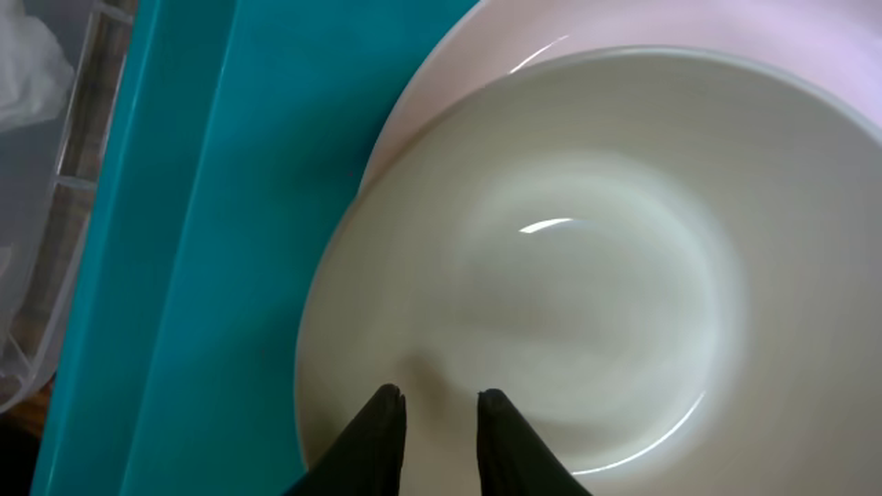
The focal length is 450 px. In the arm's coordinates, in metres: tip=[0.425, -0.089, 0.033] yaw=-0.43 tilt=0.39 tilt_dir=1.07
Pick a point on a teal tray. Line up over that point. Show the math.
Teal tray: at (265, 80)
Where the gripper would land: (435, 367)
Offset right in the image ~ -0.048 m
Offset up in the image ~ 0.078 m
Image right, in the arm's axes = (cos(yaw), sin(yaw)) = (cos(-0.43), sin(-0.43)) = (0.909, -0.417)
Image up, in the arm's axes = (-sin(yaw), cos(yaw)) = (0.417, 0.909)
Move = offset right * image right + offset up * image up = -0.048 * (0.909, -0.417) + 0.078 * (0.417, 0.909) = (-0.011, 0.091) m
Target = tip + move = (0.425, -0.089) + (-0.011, 0.091) = (0.414, 0.002) m
Distance to move = sqrt((-0.011)**2 + 0.091**2) = 0.092 m
Lined up before moving (within 0.02 m)? 0.092 >= 0.02, so no
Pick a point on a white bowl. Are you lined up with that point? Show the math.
White bowl: at (604, 252)
Where the gripper would land: (435, 367)
Offset right in the image ~ 0.046 m
Offset up in the image ~ 0.032 m
Image right, in the arm's axes = (cos(yaw), sin(yaw)) = (cos(-0.43), sin(-0.43)) = (0.909, -0.417)
Image up, in the arm's axes = (-sin(yaw), cos(yaw)) = (0.417, 0.909)
Move = offset right * image right + offset up * image up = 0.046 * (0.909, -0.417) + 0.032 * (0.417, 0.909) = (0.055, 0.010) m
Target = tip + move = (0.425, -0.089) + (0.055, 0.010) = (0.480, -0.079) m
Distance to move = sqrt(0.055**2 + 0.010**2) = 0.056 m
Lined up (within 0.02 m)? 0.056 >= 0.02, so no
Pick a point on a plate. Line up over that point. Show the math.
Plate: at (813, 36)
Where the gripper would land: (435, 367)
Offset right in the image ~ 0.099 m
Offset up in the image ~ 0.089 m
Image right, in the arm's axes = (cos(yaw), sin(yaw)) = (cos(-0.43), sin(-0.43)) = (0.909, -0.417)
Image up, in the arm's axes = (-sin(yaw), cos(yaw)) = (0.417, 0.909)
Move = offset right * image right + offset up * image up = 0.099 * (0.909, -0.417) + 0.089 * (0.417, 0.909) = (0.127, 0.040) m
Target = tip + move = (0.425, -0.089) + (0.127, 0.040) = (0.552, -0.049) m
Distance to move = sqrt(0.127**2 + 0.040**2) = 0.133 m
Lined up before moving (within 0.02 m)? 0.133 >= 0.02, so no
